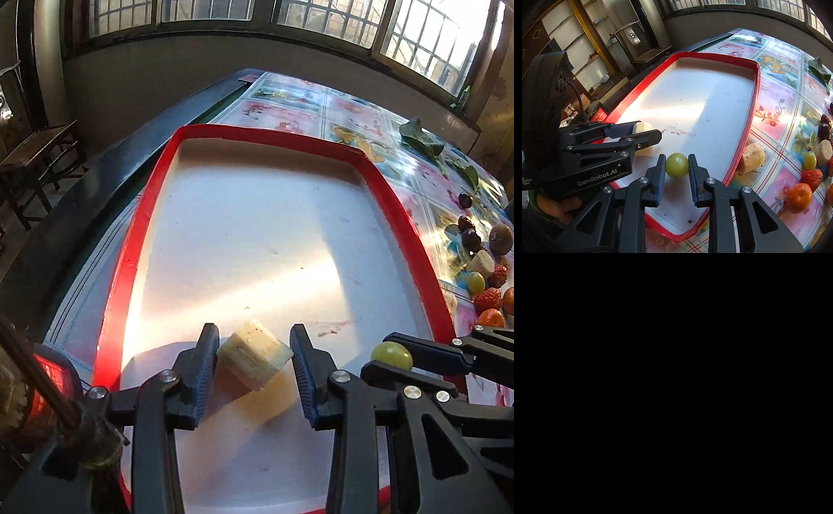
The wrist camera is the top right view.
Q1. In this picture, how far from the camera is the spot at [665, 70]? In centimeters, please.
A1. 25.4 cm, roughly.

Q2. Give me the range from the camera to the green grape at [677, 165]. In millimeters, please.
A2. 108 mm or so.

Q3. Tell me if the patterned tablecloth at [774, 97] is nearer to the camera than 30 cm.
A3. yes

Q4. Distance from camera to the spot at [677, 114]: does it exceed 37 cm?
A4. no

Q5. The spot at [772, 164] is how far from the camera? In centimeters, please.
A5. 10.0 cm from the camera.

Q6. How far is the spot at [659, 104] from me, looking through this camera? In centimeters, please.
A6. The depth is 20.0 cm.

